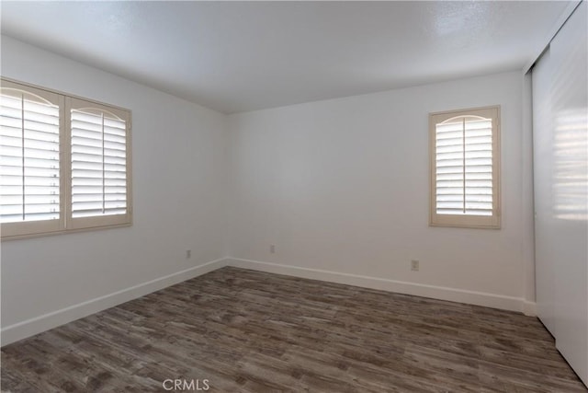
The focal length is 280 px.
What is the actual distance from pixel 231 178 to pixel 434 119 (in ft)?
10.8

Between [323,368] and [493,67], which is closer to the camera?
[323,368]

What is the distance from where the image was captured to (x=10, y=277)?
7.98 feet

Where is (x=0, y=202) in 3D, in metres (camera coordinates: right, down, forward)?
(-2.48, 0.05, 2.35)

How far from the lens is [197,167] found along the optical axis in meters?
4.39

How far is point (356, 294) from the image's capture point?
3580mm

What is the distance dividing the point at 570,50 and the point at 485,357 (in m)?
2.42

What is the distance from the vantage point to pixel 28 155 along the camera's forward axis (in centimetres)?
250

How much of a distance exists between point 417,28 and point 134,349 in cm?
355

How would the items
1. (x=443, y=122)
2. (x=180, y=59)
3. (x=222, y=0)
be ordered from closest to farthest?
(x=222, y=0) → (x=180, y=59) → (x=443, y=122)

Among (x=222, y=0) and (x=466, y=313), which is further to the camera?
(x=466, y=313)

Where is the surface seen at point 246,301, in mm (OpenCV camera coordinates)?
(-571, 1263, 3352)

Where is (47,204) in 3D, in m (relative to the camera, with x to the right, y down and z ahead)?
(-2.34, 0.08, 2.64)

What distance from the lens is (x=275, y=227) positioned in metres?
4.54

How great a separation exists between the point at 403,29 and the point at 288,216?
290 cm

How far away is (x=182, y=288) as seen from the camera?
379cm

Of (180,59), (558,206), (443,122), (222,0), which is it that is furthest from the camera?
(443,122)

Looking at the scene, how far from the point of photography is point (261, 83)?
346 cm

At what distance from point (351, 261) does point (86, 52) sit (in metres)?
3.86

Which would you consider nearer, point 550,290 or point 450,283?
point 550,290

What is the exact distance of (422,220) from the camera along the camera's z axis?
3508mm

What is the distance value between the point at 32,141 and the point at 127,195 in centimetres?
103

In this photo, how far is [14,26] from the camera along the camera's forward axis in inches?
89.0
